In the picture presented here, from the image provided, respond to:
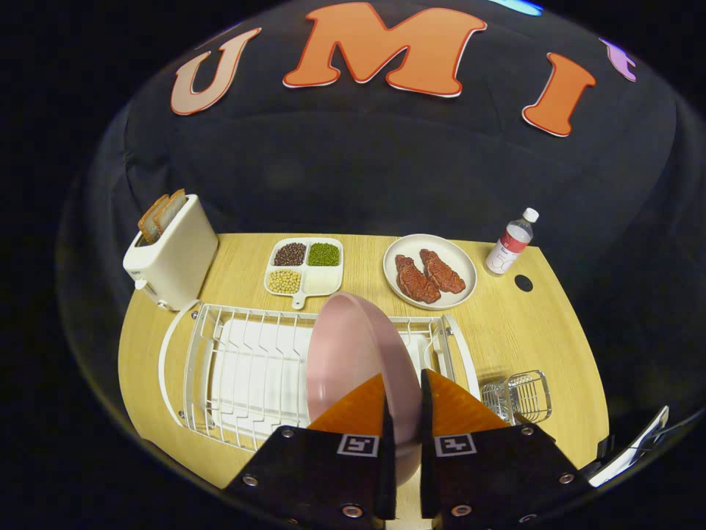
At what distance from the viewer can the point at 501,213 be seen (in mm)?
534

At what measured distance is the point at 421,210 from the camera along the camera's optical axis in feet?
1.852

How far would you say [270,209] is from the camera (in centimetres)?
59.6

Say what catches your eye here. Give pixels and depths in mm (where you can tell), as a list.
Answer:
- white toaster (170,258)
- water bottle (511,244)
- light wooden table (524,324): 374 mm
- pink plate (351,352)
- white wire dish rack (244,368)
- small clear wire basket (521,397)

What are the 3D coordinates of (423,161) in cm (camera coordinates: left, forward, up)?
(-13.8, 45.7, 25.7)

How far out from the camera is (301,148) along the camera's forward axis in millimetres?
456

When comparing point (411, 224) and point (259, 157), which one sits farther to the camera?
point (411, 224)

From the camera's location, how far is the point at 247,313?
330mm

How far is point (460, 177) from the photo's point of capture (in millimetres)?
473

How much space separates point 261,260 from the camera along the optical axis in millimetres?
490

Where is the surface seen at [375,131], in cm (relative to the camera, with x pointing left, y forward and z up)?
(-2.8, 41.2, 30.6)

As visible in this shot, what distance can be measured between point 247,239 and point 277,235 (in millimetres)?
77

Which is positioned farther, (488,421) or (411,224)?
(411,224)

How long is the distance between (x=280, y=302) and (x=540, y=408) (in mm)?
516

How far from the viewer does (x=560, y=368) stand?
0.968 ft

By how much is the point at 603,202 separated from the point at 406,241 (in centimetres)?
64.5

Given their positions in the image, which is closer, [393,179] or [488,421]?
[488,421]

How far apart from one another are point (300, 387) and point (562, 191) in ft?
2.540
